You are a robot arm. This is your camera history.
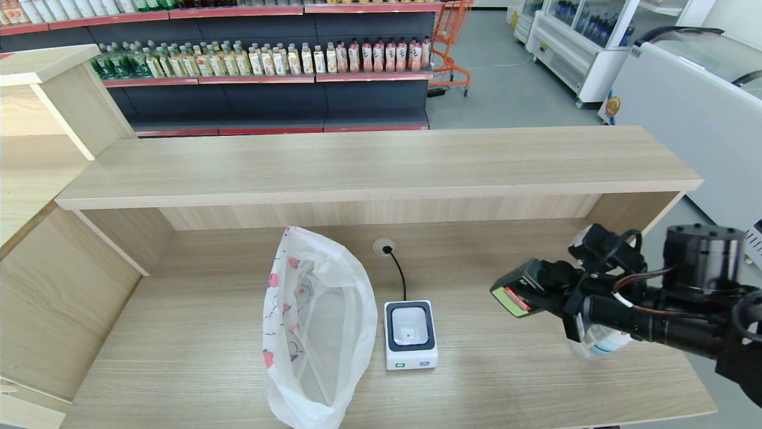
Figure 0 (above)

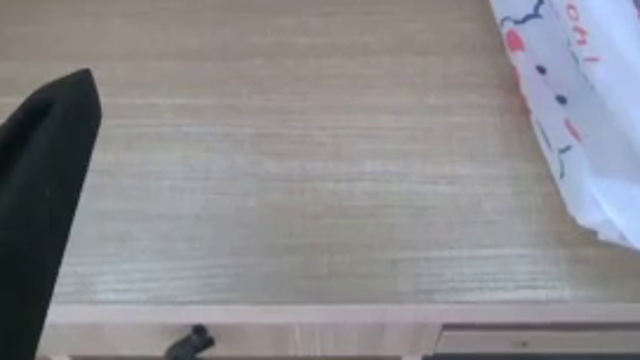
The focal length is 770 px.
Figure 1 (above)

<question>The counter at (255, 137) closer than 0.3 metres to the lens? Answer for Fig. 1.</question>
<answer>no</answer>
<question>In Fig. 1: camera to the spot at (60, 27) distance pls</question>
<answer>approx. 0.493 metres</answer>
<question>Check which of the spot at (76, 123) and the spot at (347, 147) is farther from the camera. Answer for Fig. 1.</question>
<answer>the spot at (347, 147)</answer>
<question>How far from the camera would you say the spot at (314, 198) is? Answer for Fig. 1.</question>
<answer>approx. 0.433 metres</answer>
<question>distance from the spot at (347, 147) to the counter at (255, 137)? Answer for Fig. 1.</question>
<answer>approx. 0.054 metres</answer>
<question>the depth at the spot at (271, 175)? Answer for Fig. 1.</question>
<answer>approx. 0.440 metres</answer>
